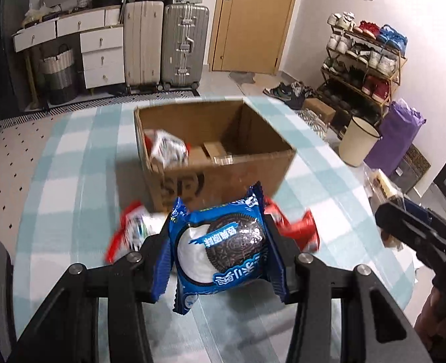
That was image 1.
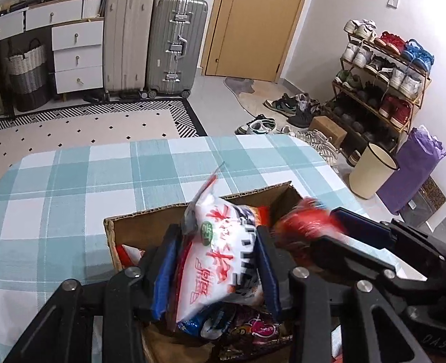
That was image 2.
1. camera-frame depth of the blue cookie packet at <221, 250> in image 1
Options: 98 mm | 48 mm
98 mm
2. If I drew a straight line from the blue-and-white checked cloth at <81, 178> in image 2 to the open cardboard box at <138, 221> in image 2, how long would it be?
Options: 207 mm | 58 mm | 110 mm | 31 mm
207 mm
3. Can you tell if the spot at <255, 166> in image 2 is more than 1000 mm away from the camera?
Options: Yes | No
No
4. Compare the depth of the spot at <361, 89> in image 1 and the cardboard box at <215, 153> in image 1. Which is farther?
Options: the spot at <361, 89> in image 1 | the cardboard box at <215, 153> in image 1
the spot at <361, 89> in image 1
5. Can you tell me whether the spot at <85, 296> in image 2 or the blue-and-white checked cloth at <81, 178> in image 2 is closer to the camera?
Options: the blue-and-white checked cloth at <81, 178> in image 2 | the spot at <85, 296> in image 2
the spot at <85, 296> in image 2
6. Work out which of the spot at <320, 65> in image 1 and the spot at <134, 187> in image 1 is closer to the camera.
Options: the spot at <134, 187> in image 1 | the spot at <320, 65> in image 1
the spot at <134, 187> in image 1
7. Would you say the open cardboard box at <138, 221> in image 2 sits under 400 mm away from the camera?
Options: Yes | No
Yes
